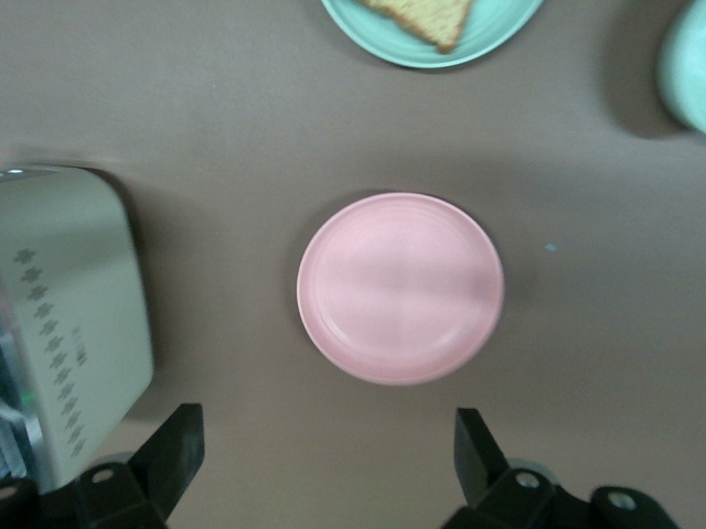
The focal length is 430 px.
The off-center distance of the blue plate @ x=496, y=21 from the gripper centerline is 12.5cm to the right.
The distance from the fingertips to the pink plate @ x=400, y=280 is 27.6cm.
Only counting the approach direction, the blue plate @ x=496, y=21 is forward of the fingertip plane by 20.4cm.
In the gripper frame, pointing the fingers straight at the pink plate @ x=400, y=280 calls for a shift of 5.5cm to the right and 2.7cm up.
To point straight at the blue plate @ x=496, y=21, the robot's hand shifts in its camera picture up.
